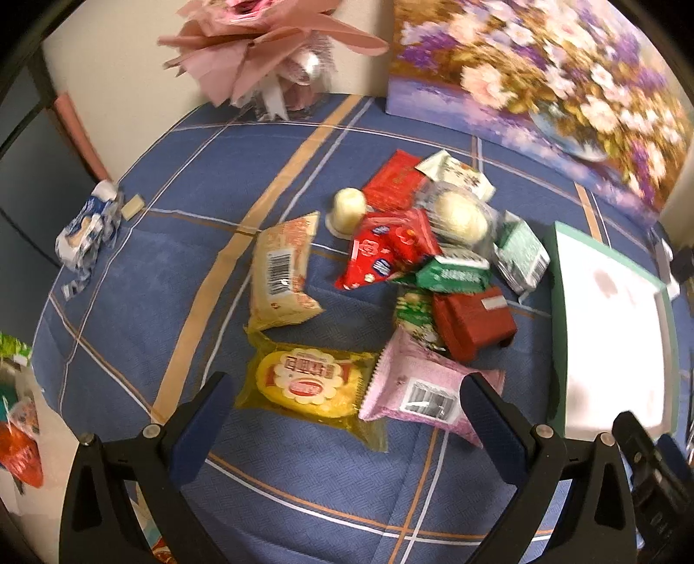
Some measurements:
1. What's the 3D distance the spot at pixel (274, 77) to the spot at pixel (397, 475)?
Roughly 18.5 in in a straight line.
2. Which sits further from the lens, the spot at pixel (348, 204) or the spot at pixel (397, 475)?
The spot at pixel (348, 204) is deeper.
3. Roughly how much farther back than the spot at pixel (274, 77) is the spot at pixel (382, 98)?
The spot at pixel (382, 98) sits 5.1 in further back.
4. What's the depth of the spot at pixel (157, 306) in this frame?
About 9.0 in.
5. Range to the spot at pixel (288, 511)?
Around 5.9 in.
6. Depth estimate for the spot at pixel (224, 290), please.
About 9.1 in.
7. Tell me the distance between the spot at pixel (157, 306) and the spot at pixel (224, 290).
About 3.3 in.
